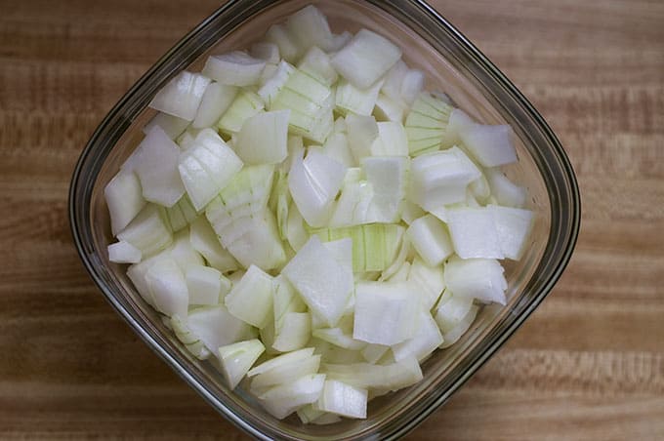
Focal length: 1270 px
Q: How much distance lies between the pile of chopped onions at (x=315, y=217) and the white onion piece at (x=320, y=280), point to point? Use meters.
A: 0.022 meters
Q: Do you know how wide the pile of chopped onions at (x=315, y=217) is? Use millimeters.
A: 133 millimeters
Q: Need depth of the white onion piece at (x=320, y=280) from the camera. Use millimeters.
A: 404 millimeters
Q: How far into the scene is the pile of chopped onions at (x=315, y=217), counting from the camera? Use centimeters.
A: 41.1 centimeters
